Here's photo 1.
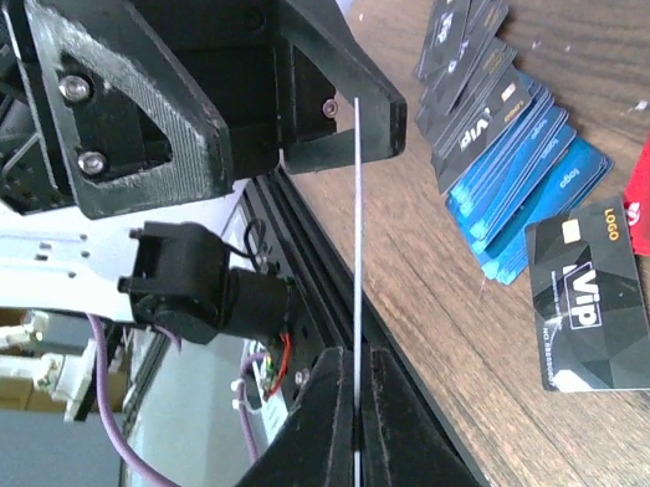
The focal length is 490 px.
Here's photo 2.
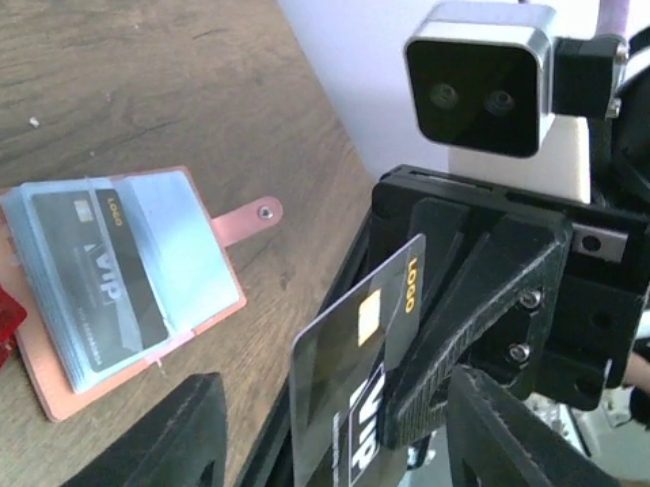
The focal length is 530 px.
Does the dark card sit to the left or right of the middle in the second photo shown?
left
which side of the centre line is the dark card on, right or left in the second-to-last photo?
right
